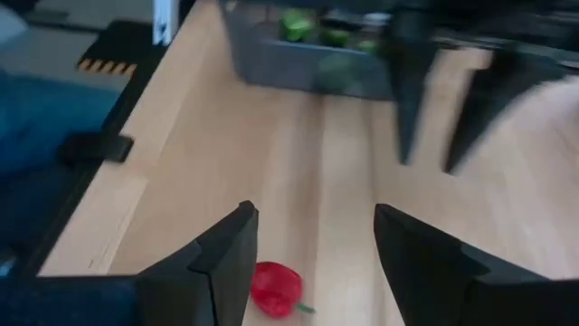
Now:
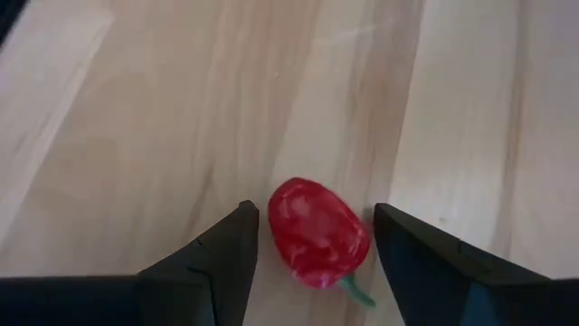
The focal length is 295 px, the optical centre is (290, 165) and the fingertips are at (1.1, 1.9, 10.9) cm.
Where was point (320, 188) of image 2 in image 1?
[279, 266]
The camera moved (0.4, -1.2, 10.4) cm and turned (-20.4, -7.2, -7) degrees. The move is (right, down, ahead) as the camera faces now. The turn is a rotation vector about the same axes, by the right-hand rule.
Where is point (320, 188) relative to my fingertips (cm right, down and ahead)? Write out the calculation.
In image 1: (279, 266)
Lens distortion: small
Corrected for the turn = (279, 266) rotated by (20.4, 7.2, 7) degrees = (311, 158)
Shift in y = 158 - 188 = -30 px
Pixels from centre = 158 - 165 = -7 px
Depth = (focal length * move down - pixels from centre * move ahead) / shift = (295 * (-1.2) - (-7) * 10.4) / (-30) = (-354 - (-72.8)) / (-30) = -281.2 / (-30) = 9.4 cm
Right of the camera = (x - centre x) * depth / focal length = (320 - 290) * 9.4 / 295 = 1.0 cm
Down from the camera = (y - centre y) * depth / focal length = (188 - 165) * 9.4 / 295 = 0.7 cm
Offset = (right, down, depth) - fingertips = (1.0, 0.7, 9.4) - (1.1, 1.9, 10.9) = (-0.1, -1.2, -1.5) cm
Between the fingers? maybe
